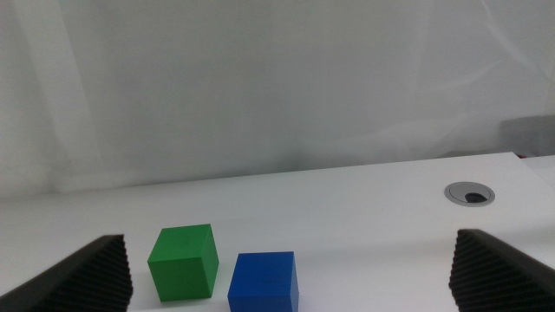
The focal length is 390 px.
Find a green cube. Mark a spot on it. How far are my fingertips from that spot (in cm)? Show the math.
Where the fingertips would meet: pixel (299, 259), depth ≈ 11.9 cm
Green cube: pixel (181, 262), depth ≈ 35.7 cm
Forward = object depth - fingertip depth = 35.7 - 11.9 = 23.8 cm
Right of the fingertips ≈ -9.4 cm
Down from the fingertips ≈ 6.5 cm
Distance = √(forward² + right² + down²) = √(23.8² + (-9.4)² + 6.5²) = 26.4 cm
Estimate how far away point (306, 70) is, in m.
0.54
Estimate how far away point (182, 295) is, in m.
0.38
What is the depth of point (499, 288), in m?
0.10
